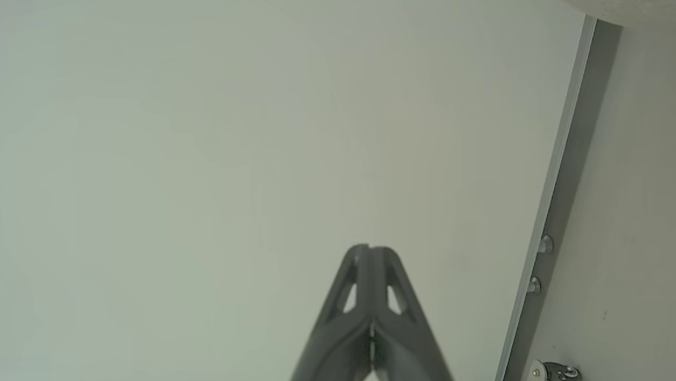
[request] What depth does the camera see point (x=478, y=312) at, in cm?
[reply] Roughly 80.9 cm.
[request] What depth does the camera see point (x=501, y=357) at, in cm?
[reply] Roughly 87.1 cm.
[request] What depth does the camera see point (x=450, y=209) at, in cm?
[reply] Roughly 70.7 cm.
